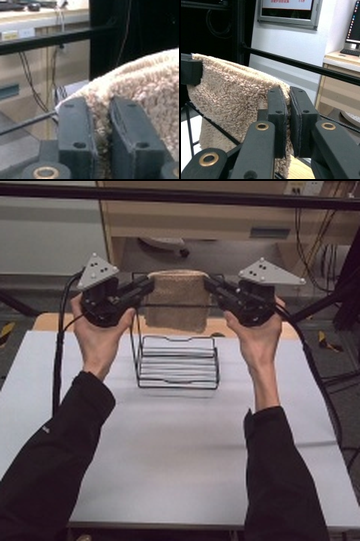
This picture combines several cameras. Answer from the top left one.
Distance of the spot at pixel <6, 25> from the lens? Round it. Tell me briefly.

4 feet from the camera.

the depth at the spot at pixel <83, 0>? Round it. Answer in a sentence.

I'd estimate 6 feet.

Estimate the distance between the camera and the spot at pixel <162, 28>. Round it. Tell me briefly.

Approximately 5 feet.

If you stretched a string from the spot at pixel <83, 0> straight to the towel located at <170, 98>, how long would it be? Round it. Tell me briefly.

approx 6 feet

